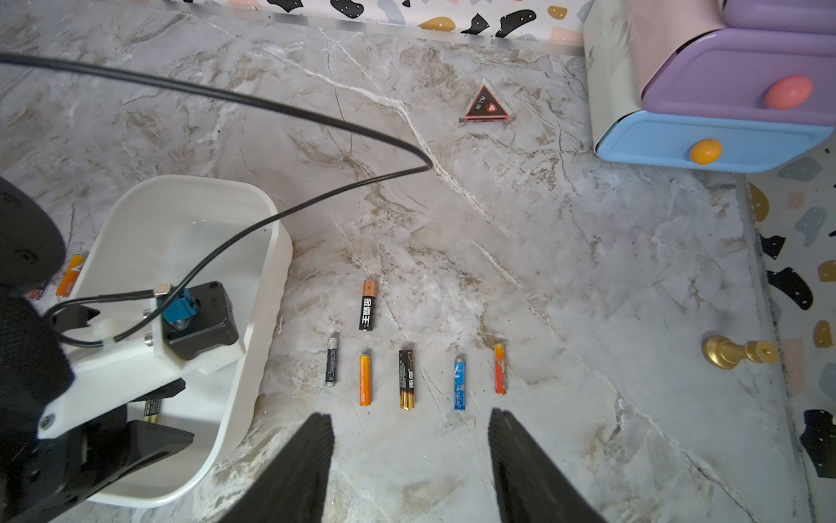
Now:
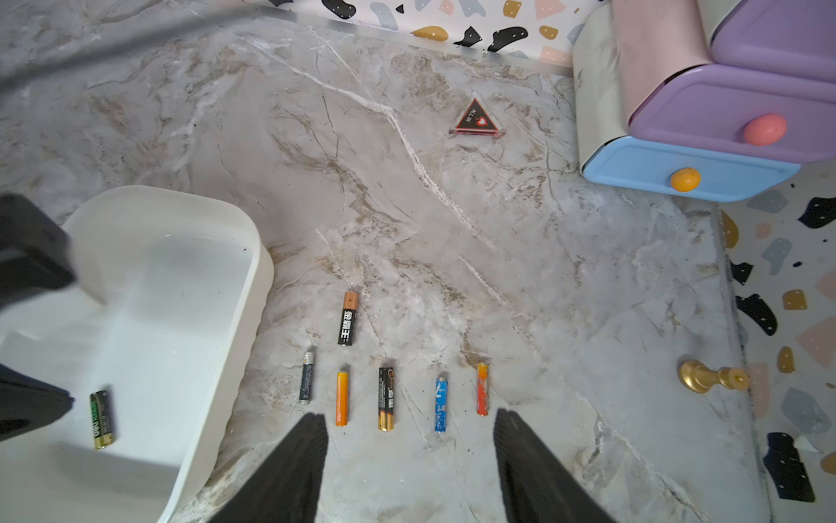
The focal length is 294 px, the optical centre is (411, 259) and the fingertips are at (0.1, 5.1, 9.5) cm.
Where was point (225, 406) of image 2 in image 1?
[252, 388]
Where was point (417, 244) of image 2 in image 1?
[432, 232]
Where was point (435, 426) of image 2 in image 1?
[455, 404]
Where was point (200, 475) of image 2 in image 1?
[235, 449]
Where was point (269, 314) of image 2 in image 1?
[294, 303]
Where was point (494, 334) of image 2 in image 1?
[510, 315]
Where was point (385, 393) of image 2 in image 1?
[406, 375]
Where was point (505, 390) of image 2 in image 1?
[523, 370]
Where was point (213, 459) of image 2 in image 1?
[246, 436]
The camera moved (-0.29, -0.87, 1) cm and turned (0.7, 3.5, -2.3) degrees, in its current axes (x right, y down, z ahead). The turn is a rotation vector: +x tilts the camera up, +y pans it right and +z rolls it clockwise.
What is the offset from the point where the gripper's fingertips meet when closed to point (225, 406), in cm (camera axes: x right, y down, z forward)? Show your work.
In image 1: (252, 388)
Lens distortion: small
Corrected for the turn = (252, 388) rotated by (-0.7, -3.5, 2.3) degrees = (222, 390)
Disparity in y = 390 − 406 = -16 px
Pixels from centre = 390 − 259 = 131 px
Depth = (focal length × move down − pixels from centre × move ahead) ÷ disparity = (294 × (-0.87) − 131 × 1) ÷ (-16) = (-255.78 − 131) ÷ (-16) = -386.78 ÷ (-16) = 24.2 cm
Right of the camera ≈ -15.4 cm
Down from the camera ≈ 11.3 cm
From the fingertips = (right, down, depth) − fingertips = (-15.4, 11.3, 24.2) − (0.1, 5.1, 9.5) = (-15.5, 6.2, 14.7) cm
Between the fingers? no
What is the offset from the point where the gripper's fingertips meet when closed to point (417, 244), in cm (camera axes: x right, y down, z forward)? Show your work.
In image 1: (432, 232)
Lens distortion: small
Corrected for the turn = (432, 232) rotated by (-0.7, -3.5, 2.3) degrees = (415, 236)
Disparity in y = 236 − 244 = -8 px, too small to triangulate
Depth ≈ 32.3 cm
Right of the camera = (x − centre x) × depth ÷ focal length = (417 − 411) × 32.3 ÷ 294 = 0.7 cm
Down from the camera = (y − centre y) × depth ÷ focal length = (244 − 259) × 32.3 ÷ 294 = -1.6 cm
From the fingertips = (right, down, depth) − fingertips = (0.7, -1.6, 32.3) − (0.1, 5.1, 9.5) = (0.6, -6.7, 22.8) cm
Between the fingers? no
